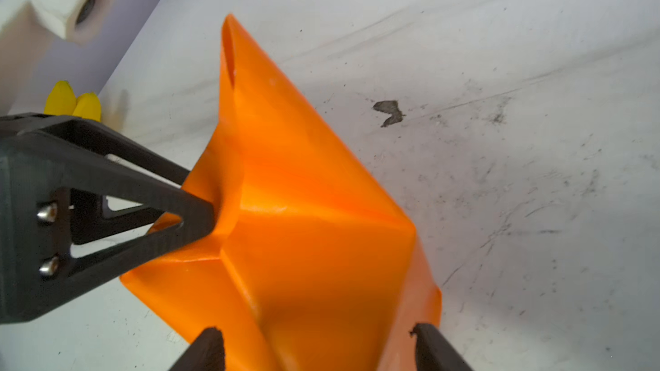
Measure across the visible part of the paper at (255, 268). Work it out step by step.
Actual size ~ 10.1 cm
Opposite edges: (179, 334), (368, 172)
Size in the image = sqrt((368 - 179)**2 + (334 - 172)**2) = 249 px
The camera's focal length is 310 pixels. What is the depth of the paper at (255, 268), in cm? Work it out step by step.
Depth = focal length * actual size / size in the image = 310 * 10.1 / 249 = 12.6 cm
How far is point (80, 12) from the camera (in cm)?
12.4
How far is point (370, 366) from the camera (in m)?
0.105
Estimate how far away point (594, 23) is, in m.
0.241
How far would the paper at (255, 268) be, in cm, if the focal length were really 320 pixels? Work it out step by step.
Depth = focal length * actual size / size in the image = 320 * 10.1 / 249 = 13.0 cm
